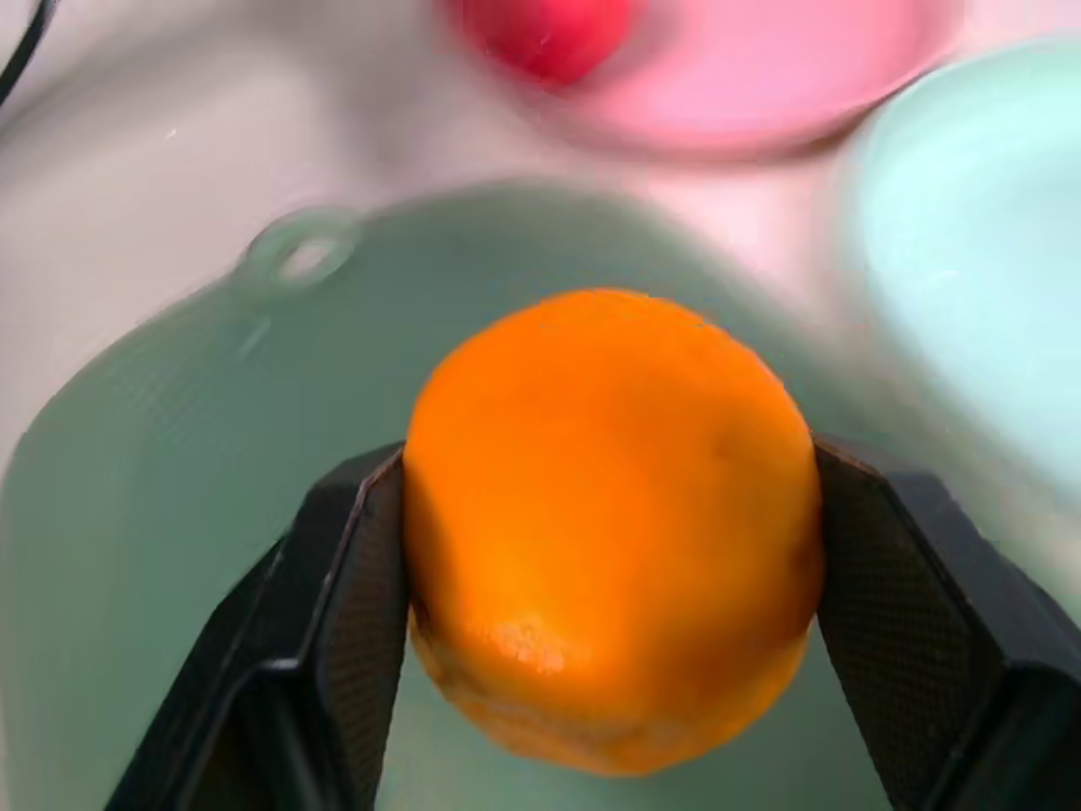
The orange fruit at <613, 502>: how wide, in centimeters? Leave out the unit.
5.2
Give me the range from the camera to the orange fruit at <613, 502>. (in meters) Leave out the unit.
0.076
